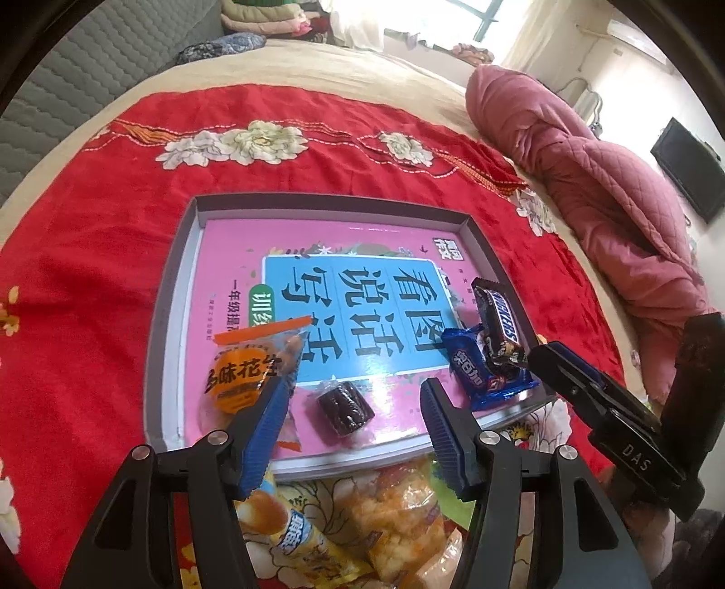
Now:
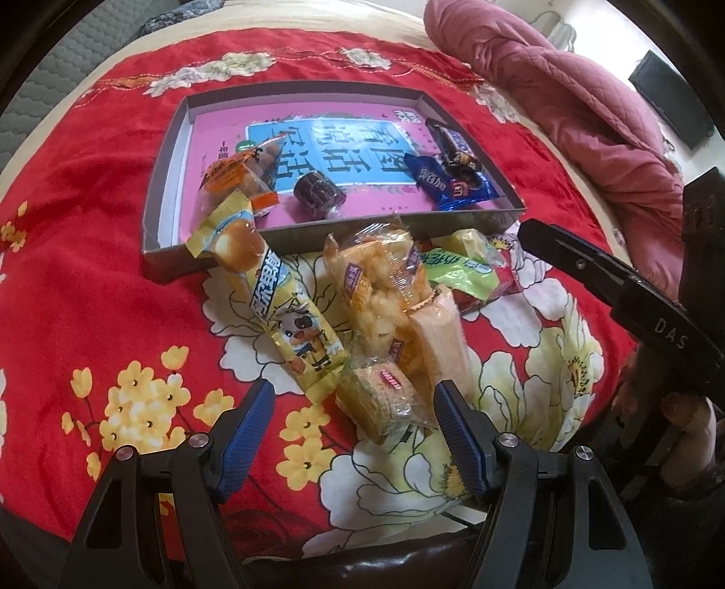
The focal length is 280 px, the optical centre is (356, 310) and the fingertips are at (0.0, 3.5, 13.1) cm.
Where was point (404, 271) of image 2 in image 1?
[422, 525]
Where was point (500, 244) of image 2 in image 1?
[522, 432]
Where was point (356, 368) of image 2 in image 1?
out of view
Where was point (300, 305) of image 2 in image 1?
[320, 552]
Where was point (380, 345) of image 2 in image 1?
[387, 575]
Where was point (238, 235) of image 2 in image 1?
[261, 509]
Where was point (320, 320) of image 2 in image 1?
[337, 557]
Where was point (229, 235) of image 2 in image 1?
[251, 506]
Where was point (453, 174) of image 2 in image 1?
[494, 370]
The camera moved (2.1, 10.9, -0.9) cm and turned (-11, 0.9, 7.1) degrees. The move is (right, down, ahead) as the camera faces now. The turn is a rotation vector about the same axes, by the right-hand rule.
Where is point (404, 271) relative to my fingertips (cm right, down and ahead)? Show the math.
Match in image 1: (422, 525)
Lens distortion: too large to triangulate
Estimated depth ≈ 14.7 cm
Right of the camera = (x - centre x) × depth / focal length = (404 - 356) × 14.7 / 280 = 2.5 cm
Down from the camera = (y - centre y) × depth / focal length = (271 - 310) × 14.7 / 280 = -2.0 cm
From the fingertips = (right, down, depth) - fingertips = (2.5, -2.0, 14.7) - (0.0, 3.5, 13.1) = (2.5, -5.5, 1.6) cm
Between the fingers? no
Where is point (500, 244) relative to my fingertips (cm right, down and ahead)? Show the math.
Match in image 1: (522, 432)
Lens distortion: too large to triangulate
Estimated depth ≈ 22.5 cm
Right of the camera ≈ 13.1 cm
Down from the camera ≈ -6.0 cm
From the fingertips = (right, down, depth) - fingertips = (13.1, -6.0, 22.5) - (0.0, 3.5, 13.1) = (13.1, -9.5, 9.4) cm
Between the fingers? no
